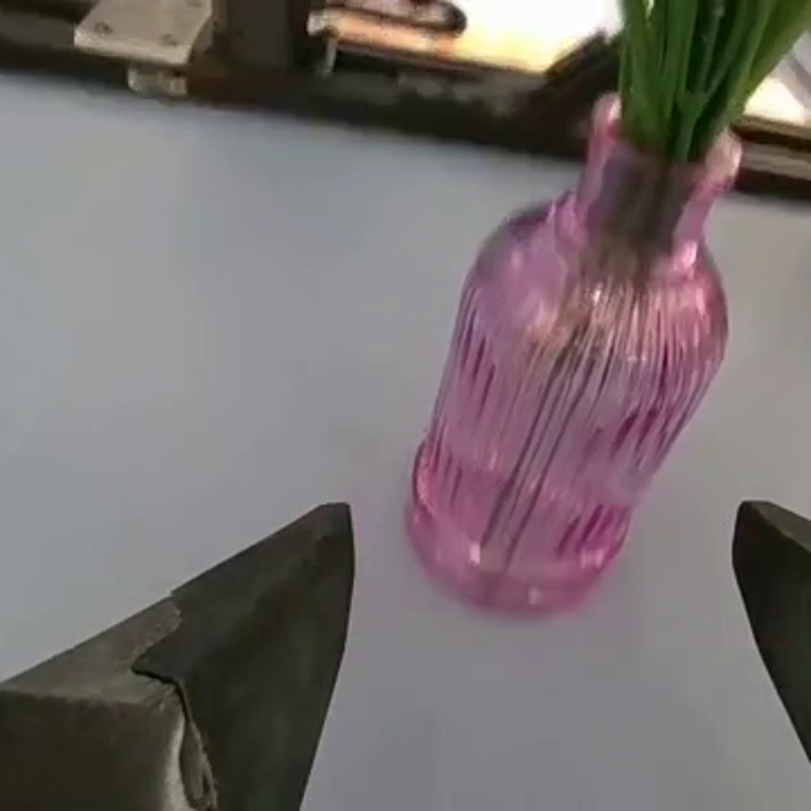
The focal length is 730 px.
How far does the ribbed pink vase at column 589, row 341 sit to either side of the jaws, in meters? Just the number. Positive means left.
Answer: -0.011
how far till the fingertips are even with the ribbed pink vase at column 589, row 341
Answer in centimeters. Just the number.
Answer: 4.3
